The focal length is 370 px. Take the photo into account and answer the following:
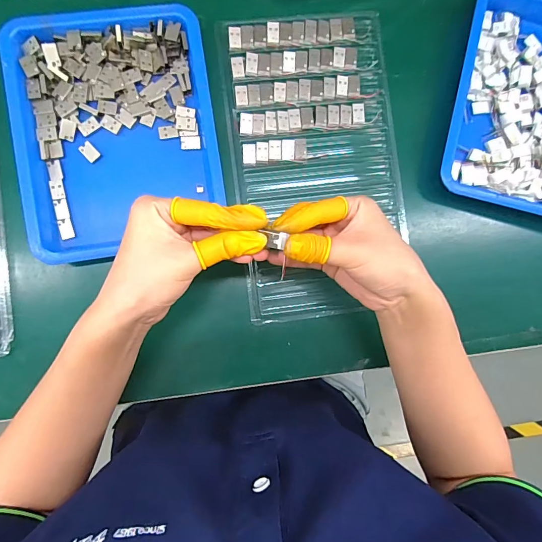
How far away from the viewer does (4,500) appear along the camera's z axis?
27.3 cm

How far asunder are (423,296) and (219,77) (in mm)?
279

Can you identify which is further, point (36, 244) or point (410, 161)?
point (410, 161)

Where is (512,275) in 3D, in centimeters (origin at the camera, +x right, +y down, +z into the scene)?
(25.2, 0.5, 39.0)

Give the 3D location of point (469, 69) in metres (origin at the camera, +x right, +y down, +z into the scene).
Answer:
(0.192, -0.195, 0.364)

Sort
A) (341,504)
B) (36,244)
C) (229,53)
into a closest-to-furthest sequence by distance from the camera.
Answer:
(341,504) → (36,244) → (229,53)

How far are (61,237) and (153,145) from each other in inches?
4.74

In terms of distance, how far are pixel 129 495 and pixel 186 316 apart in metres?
0.168

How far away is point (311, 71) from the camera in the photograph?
0.365 meters

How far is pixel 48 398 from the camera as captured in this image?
0.266 meters

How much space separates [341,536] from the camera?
0.193 m

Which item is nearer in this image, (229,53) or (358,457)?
(358,457)

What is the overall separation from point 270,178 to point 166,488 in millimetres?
268

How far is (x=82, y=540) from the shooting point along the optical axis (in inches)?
7.76

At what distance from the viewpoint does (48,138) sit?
33.6cm

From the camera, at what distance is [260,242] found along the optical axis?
248 millimetres

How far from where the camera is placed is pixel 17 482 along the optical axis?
10.72 inches

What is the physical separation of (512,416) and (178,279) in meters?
1.606

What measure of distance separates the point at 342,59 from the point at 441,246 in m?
0.211

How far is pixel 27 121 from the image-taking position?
1.079 feet

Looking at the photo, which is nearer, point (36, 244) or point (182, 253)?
point (182, 253)

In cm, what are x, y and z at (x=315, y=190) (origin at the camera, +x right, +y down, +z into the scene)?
(4.4, -7.9, 36.5)

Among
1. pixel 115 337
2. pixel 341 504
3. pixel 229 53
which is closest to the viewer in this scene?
pixel 341 504
